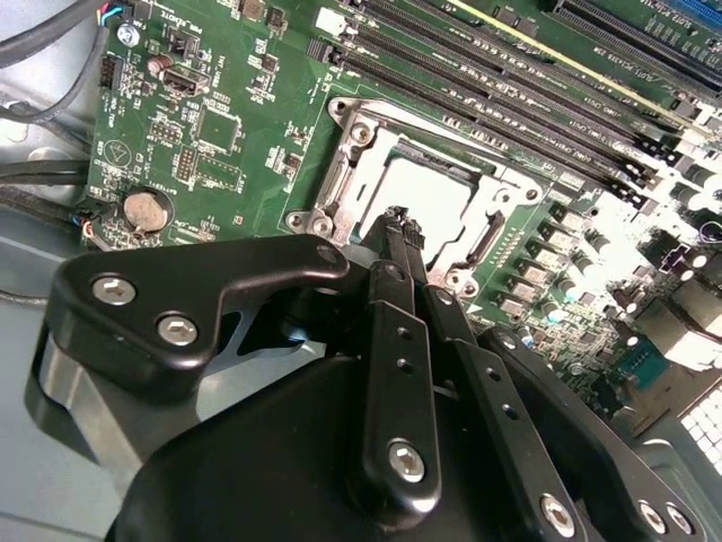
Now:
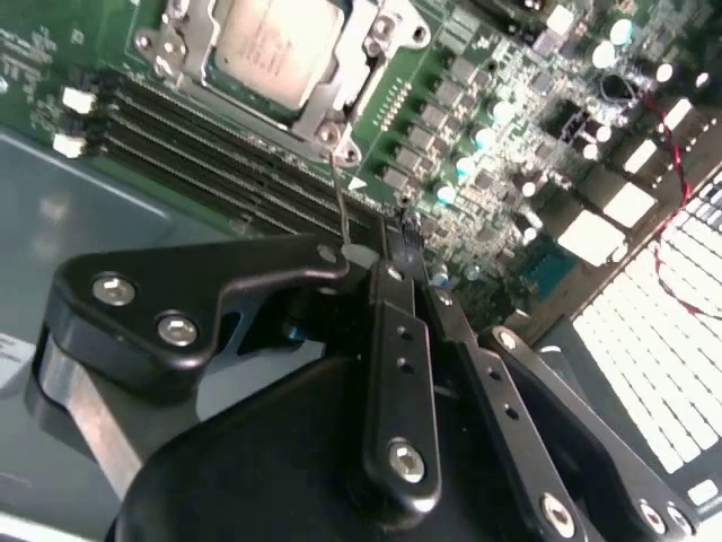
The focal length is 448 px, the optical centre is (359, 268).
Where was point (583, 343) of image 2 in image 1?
[694, 441]
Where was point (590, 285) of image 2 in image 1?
[695, 387]
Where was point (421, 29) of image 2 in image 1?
[533, 191]
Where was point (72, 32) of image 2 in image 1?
[234, 216]
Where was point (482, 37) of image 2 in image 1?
[586, 191]
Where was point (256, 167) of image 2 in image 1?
hidden
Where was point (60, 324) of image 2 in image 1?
on the gripper
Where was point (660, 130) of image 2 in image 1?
out of view
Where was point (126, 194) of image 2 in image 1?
hidden
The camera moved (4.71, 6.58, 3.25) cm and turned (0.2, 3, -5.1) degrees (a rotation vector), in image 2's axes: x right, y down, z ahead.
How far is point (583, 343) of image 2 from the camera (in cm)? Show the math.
Match in image 1: (694, 441)
Lens distortion: small
Corrected for the turn = (694, 441) rotated by (-0.2, -3, 5.1) degrees = (643, 464)
Disparity in y = 464 − 343 = 121 px
Pixels from centre = 464 − 268 = 196 px
Depth = (focal length × move down − pixels from centre × move ahead) ÷ disparity = (448 × 6.58 − 196 × 3.25) ÷ 121 = (2947.84 − 637) ÷ 121 = 2310.84 ÷ 121 = 19.1 cm
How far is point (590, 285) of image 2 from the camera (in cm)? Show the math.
Match in image 1: (695, 387)
Lens distortion: small
Corrected for the turn = (695, 387) rotated by (-0.2, -3, 5.1) degrees = (649, 412)
Disparity in y = 412 − 285 = 127 px
Pixels from centre = 412 − 268 = 144 px
Depth = (focal length × move down − pixels from centre × move ahead) ÷ disparity = (448 × 6.58 − 144 × 3.25) ÷ 127 = (2947.84 − 468) ÷ 127 = 2479.84 ÷ 127 = 19.5 cm
